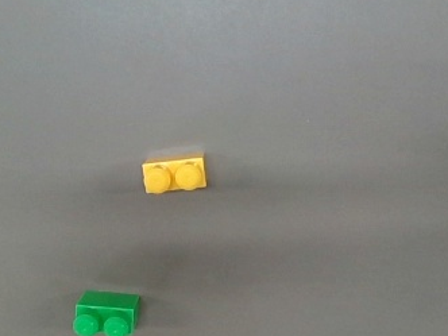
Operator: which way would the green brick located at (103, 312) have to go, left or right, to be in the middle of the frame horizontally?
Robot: Right
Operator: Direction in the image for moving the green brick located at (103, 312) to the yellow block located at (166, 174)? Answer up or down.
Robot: Up
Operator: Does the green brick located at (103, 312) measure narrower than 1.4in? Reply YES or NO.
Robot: NO
